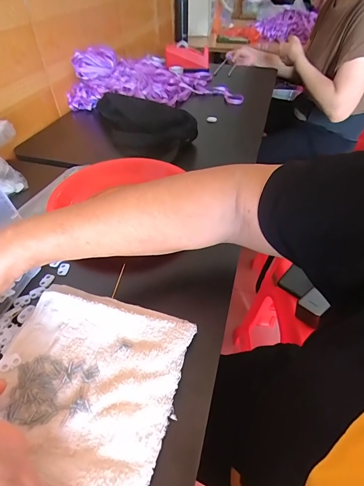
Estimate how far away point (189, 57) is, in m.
0.962
